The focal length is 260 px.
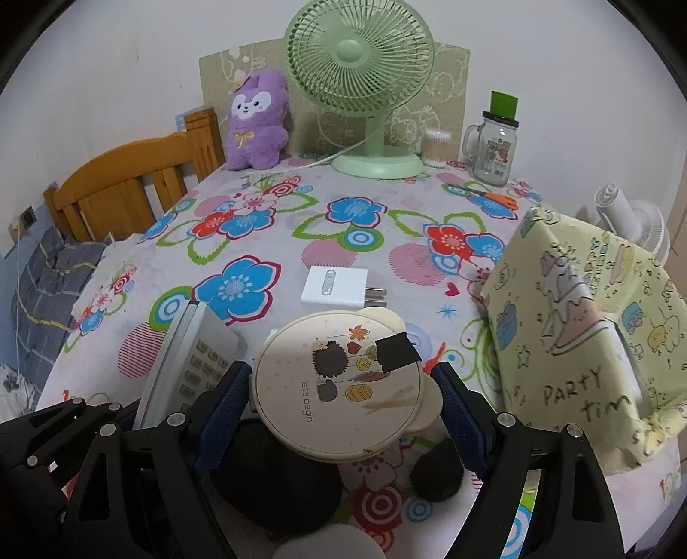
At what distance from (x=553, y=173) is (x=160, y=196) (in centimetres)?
108.3

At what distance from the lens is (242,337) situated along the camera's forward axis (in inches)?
7.50

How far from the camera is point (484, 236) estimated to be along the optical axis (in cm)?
28.6

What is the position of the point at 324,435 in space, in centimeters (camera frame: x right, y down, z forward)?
(-0.6, 5.2, 8.7)

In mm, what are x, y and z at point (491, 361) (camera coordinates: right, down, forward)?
(111, 50, 170)

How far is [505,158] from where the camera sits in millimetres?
370

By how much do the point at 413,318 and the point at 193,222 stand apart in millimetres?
320

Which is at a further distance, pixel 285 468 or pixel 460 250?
pixel 460 250

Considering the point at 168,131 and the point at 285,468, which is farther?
the point at 168,131

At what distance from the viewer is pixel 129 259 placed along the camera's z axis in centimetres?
27.4

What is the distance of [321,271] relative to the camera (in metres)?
0.204

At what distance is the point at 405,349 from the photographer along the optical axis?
0.116 metres

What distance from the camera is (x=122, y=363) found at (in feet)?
0.545

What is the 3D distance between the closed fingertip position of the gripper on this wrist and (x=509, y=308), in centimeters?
11.7

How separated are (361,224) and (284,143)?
0.297 metres

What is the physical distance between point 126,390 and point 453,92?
2.309 ft

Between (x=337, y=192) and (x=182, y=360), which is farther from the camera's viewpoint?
(x=337, y=192)

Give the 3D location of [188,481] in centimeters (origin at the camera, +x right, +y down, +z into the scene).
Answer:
(-3.8, 4.7, 4.5)

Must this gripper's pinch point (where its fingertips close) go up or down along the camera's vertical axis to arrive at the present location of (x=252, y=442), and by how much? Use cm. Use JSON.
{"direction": "down", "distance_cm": 4.2}

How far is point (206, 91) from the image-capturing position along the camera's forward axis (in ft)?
1.378

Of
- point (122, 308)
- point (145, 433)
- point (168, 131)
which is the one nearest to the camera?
point (145, 433)

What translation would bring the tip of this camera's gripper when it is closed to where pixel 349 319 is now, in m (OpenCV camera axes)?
(0.003, -0.024, 0.001)

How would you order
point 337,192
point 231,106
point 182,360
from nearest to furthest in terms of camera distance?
point 182,360 → point 337,192 → point 231,106

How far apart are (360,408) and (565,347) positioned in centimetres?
9.9

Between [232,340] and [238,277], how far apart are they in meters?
0.097

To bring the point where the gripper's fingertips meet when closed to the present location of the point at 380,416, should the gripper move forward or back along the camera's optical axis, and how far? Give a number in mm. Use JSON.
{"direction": "back", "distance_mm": 37}

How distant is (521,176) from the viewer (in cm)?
50.3
